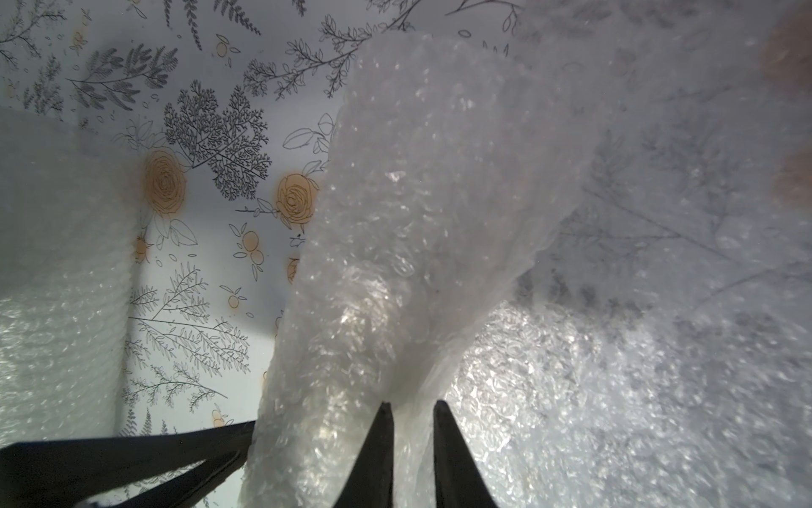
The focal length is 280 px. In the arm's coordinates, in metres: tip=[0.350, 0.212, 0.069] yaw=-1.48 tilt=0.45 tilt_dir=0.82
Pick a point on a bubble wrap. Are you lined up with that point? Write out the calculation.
Bubble wrap: at (72, 321)
Spot straight below the gripper: (444, 347)
Offset right in the image: about -0.223 m
Offset up in the image: about 0.000 m
Image right, in the arm's axes = (cos(yaw), sin(yaw)) = (cos(-1.48), sin(-1.48)) = (0.091, -0.996)
Image up, in the arm's axes = (-sin(yaw), cos(yaw)) = (0.996, 0.091)
Move = offset right * image right + offset up * image up = -0.223 * (0.091, -0.996) + 0.000 * (0.996, 0.091) = (-0.020, 0.222) m
New position = tip + move = (0.350, 0.212) + (-0.020, 0.222) = (0.330, 0.434) m
Distance to move = sqrt((-0.020)^2 + 0.222^2) = 0.223 m
Lined up (within 0.02 m)? 0.223 >= 0.02, so no
